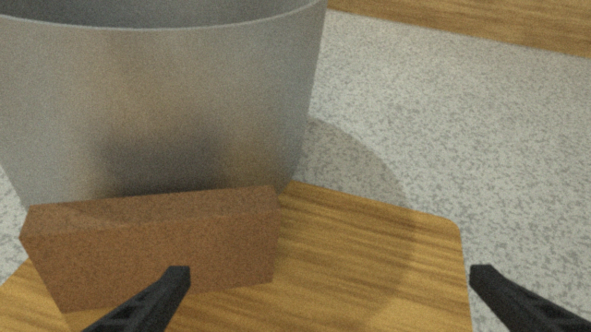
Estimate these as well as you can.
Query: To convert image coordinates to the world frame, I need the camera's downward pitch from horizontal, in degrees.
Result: 40
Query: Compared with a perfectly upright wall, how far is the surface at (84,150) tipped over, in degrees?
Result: 1
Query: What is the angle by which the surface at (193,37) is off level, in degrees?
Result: 90
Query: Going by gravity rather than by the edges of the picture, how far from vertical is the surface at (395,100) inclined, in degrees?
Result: 90
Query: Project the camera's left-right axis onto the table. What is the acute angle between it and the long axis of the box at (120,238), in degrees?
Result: 14
